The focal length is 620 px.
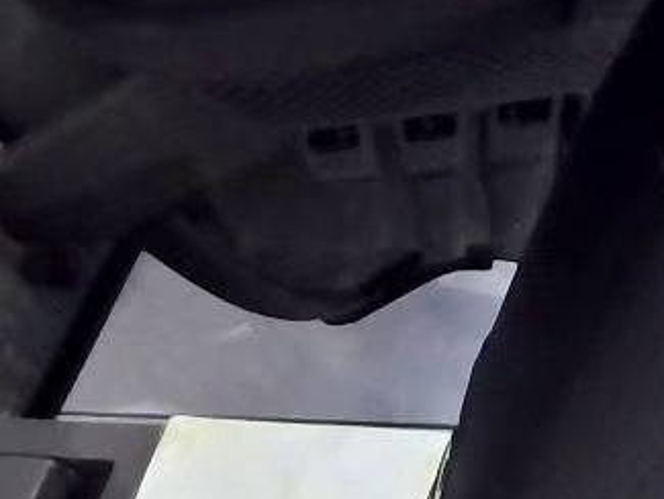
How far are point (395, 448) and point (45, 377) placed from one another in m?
0.932

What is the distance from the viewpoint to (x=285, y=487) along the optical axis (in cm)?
22.0

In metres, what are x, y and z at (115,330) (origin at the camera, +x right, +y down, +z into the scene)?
(-0.311, 0.125, 1.028)

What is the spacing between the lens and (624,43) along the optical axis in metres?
0.049

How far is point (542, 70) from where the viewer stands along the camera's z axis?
67mm

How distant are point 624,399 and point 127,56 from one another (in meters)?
0.054

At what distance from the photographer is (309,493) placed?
8.47 inches

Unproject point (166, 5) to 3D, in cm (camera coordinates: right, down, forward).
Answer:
(-1.3, -1.9, 5.7)

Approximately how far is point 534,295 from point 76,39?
0.047 m

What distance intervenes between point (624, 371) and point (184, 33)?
0.048 metres

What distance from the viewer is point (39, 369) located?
3.357ft

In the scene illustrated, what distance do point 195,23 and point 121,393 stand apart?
0.947 meters

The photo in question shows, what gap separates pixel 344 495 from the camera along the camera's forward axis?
0.210m

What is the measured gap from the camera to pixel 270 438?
0.235m

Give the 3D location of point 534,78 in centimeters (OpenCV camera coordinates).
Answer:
(2.3, -2.0, 7.0)

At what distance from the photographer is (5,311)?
98.1 centimetres

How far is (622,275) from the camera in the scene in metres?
0.046

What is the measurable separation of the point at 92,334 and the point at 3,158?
2.183 feet
